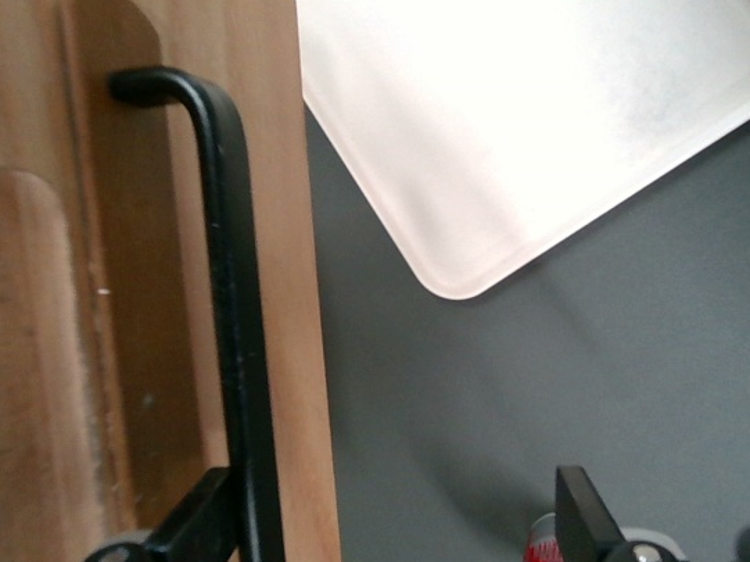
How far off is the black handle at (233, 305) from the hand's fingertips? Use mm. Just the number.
67
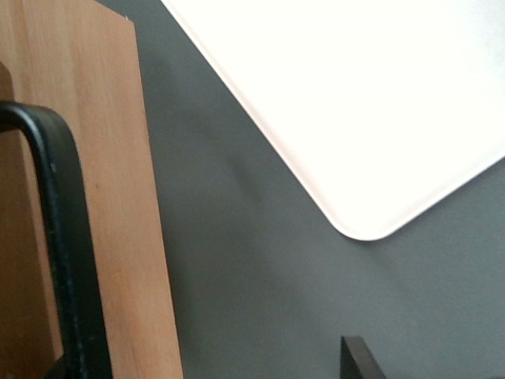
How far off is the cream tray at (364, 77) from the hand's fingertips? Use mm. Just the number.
255
